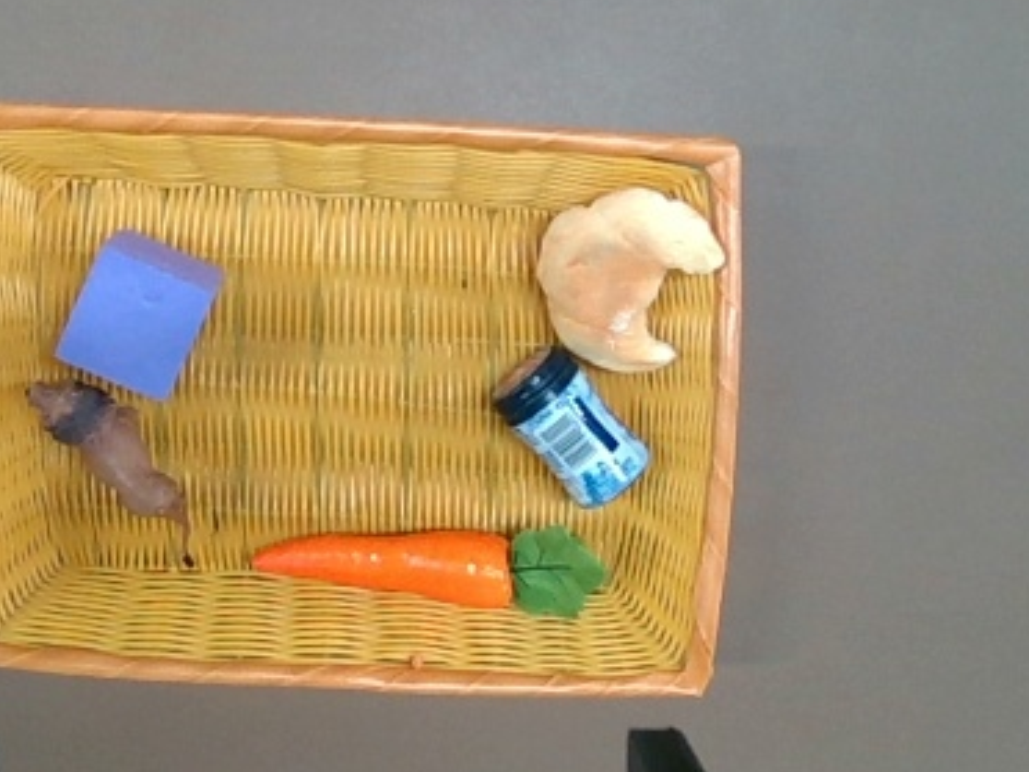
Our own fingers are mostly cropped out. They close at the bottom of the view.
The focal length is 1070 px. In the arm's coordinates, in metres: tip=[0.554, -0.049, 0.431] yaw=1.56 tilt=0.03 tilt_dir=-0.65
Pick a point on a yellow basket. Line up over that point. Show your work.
Yellow basket: at (330, 408)
Spot straight below the gripper: (375, 357)
Error right in the image ≈ -0.025 m
Error up in the image ≈ -0.027 m
Image right, in the arm's axes = (cos(yaw), sin(yaw)) = (cos(1.56), sin(1.56)) = (0.011, 1.000)
Image up, in the arm's axes = (-sin(yaw), cos(yaw)) = (-1.000, 0.011)
Move = error right × image right + error up × image up = -0.025 × (0.011, 1.000) + (-0.027) × (-1.000, 0.011) = (0.027, -0.025) m
Target = tip + move = (0.554, -0.049) + (0.027, -0.025) = (0.581, -0.074) m
Length of the move = √(0.027² + (-0.025)²) = 0.037 m
Lined up already (within 0.02 m)? 0.037 ≥ 0.02, so no
